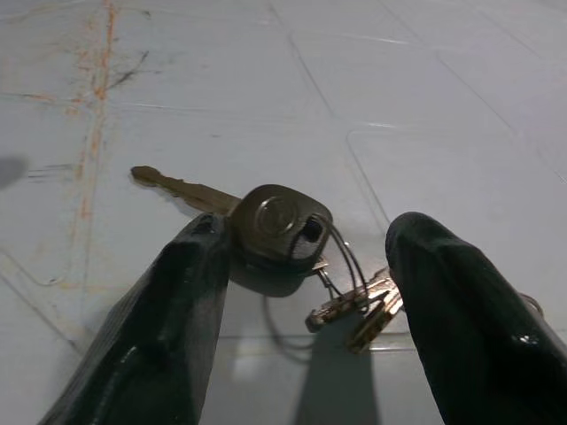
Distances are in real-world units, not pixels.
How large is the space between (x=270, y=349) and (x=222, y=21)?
0.209 m

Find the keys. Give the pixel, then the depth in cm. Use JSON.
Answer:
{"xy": [283, 227], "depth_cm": 10.7}

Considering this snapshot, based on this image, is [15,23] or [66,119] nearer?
[66,119]

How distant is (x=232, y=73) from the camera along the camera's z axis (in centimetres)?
19.2

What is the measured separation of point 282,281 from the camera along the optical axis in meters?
0.116

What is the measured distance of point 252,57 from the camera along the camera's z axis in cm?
20.8

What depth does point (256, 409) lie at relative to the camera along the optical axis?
0.091m

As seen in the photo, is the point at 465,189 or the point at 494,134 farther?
the point at 494,134

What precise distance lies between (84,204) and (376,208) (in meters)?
0.107

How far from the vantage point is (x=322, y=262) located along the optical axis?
119 mm

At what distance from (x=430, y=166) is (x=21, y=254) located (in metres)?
0.162

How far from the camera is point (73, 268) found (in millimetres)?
106

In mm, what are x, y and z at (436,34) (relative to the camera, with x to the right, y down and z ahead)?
(123, -140, 289)

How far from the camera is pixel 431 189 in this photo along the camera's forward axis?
157 millimetres

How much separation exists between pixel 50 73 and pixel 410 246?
0.177 meters

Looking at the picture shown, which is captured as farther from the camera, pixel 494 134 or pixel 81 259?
pixel 494 134

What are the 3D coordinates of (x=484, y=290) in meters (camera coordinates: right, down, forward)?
(0.036, 0.015, 0.064)

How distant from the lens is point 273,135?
0.163 metres
